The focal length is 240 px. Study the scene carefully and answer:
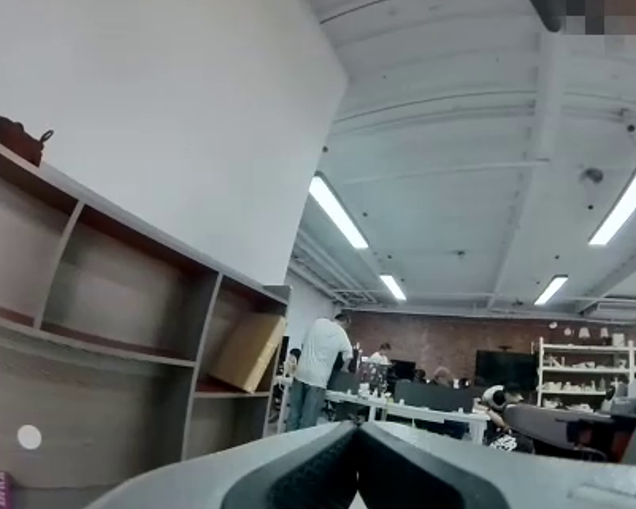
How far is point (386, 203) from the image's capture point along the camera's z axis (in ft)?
8.677

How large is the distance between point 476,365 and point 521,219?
3.075 m

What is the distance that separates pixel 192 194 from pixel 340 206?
165.4 centimetres

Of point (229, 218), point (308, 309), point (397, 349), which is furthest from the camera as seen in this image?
point (308, 309)

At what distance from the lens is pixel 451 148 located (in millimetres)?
1783

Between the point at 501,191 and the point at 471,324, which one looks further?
the point at 471,324

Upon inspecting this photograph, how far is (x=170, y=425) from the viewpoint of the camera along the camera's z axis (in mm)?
428

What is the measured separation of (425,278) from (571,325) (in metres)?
3.233

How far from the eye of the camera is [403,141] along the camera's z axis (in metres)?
1.887

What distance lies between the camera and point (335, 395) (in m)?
2.454

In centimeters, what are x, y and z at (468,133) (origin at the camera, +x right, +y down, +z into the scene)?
(111.9, -100.0, 161.3)

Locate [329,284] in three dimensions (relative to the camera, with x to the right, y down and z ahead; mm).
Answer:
(225, 621, 4970)

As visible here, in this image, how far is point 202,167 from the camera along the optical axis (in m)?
0.668

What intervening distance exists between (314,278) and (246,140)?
13.592 ft

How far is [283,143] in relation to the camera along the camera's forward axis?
96.8cm

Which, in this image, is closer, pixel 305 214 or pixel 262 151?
pixel 262 151

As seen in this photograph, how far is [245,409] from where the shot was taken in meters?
0.642

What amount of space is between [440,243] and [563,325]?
3.420 metres

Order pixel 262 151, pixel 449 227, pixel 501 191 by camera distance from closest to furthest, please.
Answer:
pixel 262 151 → pixel 501 191 → pixel 449 227

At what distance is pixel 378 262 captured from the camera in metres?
3.939

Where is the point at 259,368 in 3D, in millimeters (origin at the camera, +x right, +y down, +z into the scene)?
(-161, 290, 574)

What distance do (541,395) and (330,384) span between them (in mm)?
3884
